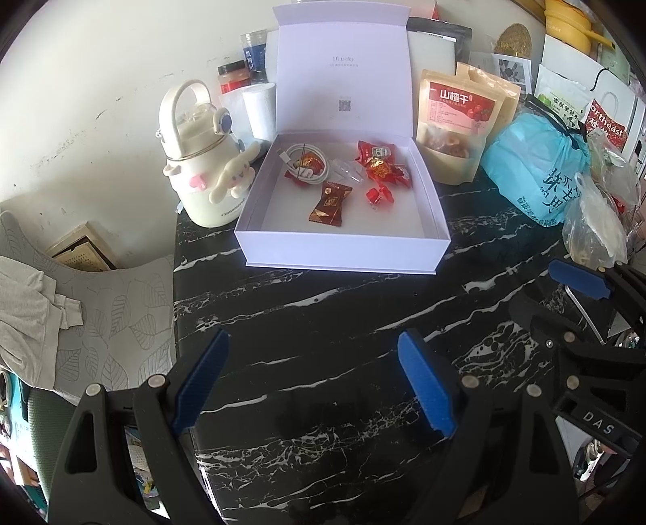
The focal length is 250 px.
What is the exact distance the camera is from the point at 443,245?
0.221 m

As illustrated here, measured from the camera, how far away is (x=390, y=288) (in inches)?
10.07

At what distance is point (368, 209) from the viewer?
321 millimetres

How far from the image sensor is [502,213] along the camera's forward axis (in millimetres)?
313

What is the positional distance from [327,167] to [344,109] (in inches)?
4.27

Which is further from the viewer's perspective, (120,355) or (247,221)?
(120,355)

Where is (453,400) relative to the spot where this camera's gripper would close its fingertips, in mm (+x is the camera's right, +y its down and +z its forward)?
(46, 11, -68)

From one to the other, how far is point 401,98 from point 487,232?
243 millimetres

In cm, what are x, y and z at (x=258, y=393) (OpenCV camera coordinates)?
(-5.2, 12.3, 20.1)

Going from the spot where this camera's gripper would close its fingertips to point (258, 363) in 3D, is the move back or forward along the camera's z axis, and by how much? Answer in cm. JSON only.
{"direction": "forward", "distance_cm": 8.8}

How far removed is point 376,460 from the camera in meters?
0.157

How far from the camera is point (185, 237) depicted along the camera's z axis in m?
0.320

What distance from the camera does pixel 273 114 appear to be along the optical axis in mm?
369

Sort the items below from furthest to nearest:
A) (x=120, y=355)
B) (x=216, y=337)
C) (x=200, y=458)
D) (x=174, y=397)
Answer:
(x=120, y=355) > (x=200, y=458) > (x=216, y=337) > (x=174, y=397)

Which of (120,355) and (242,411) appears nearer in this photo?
(242,411)

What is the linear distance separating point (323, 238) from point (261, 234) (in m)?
0.060

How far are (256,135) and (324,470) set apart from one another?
1.643 feet

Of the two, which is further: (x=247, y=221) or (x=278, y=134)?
(x=278, y=134)

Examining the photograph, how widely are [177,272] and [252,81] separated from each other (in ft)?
1.190

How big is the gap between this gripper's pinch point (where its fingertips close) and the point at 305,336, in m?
0.110

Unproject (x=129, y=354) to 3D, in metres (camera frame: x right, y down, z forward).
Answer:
(-0.483, 0.248, 0.478)

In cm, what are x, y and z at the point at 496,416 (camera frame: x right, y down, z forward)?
(6.1, 5.3, 5.4)

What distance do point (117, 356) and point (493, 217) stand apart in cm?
88.1

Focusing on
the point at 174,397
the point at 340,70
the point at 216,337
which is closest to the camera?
the point at 174,397

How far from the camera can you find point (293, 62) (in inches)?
12.21

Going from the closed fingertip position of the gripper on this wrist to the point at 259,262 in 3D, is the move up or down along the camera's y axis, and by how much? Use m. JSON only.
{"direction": "up", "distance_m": 0.032}

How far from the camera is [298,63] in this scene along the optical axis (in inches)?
12.20
